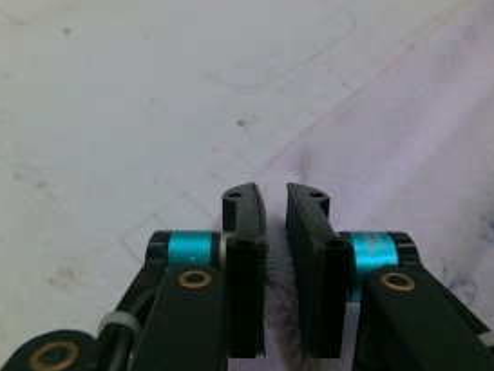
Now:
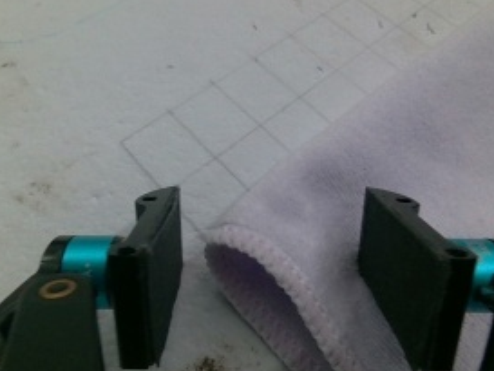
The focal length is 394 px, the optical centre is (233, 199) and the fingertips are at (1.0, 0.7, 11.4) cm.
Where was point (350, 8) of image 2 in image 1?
[283, 133]
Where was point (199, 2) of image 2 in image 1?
[176, 133]
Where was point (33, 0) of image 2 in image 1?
[58, 136]
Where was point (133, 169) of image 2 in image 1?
[128, 257]
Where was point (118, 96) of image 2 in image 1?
[118, 205]
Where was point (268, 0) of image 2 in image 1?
[225, 130]
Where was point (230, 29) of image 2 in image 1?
[197, 153]
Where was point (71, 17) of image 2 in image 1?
[85, 147]
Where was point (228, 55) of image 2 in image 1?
[196, 172]
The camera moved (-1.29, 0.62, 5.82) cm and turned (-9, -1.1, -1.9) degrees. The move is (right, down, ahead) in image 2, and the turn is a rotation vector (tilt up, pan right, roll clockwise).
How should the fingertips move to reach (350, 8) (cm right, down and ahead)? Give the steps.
Same point in image 1: (283, 133)
Lens distortion: small
Corrected for the turn = (283, 133) rotated by (9, 1.1, 1.9) degrees = (296, 69)
Shift in y = 69 - 8 = 61 px
Pixels from centre = 69 - 199 = -130 px
Depth = (focal length * move down - pixels from centre * move ahead) / shift = (394 * 0.62 - (-130) * 5.82) / 61 = (244.28 - (-756.6)) / 61 = 1000.88 / 61 = 16.4 cm
Right of the camera = (x - centre x) * depth / focal length = (350 - 233) * 16.4 / 394 = 4.9 cm
Down from the camera = (y - centre y) * depth / focal length = (8 - 199) * 16.4 / 394 = -8.0 cm
From the fingertips = (right, down, depth) - fingertips = (4.9, -8.0, 16.4) - (1.0, 0.7, 11.4) = (3.9, -8.7, 5.0) cm
Would the fingertips close on that exact spot? no
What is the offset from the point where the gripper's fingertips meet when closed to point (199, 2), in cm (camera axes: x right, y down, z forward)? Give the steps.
Same point in image 1: (176, 133)
Lens distortion: small
Corrected for the turn = (176, 133) rotated by (9, 1.1, 1.9) degrees = (185, 66)
Shift in y = 66 - 2 = 64 px
Pixels from centre = 66 - 199 = -133 px
Depth = (focal length * move down - pixels from centre * move ahead) / shift = (394 * 0.62 - (-133) * 5.82) / 64 = (244.28 - (-774.06)) / 64 = 1018.34 / 64 = 15.9 cm
Right of the camera = (x - centre x) * depth / focal length = (199 - 233) * 15.9 / 394 = -1.4 cm
Down from the camera = (y - centre y) * depth / focal length = (2 - 199) * 15.9 / 394 = -8.0 cm
From the fingertips = (right, down, depth) - fingertips = (-1.4, -8.0, 15.9) - (1.0, 0.7, 11.4) = (-2.4, -8.7, 4.5) cm
Would the fingertips close on that exact spot? no
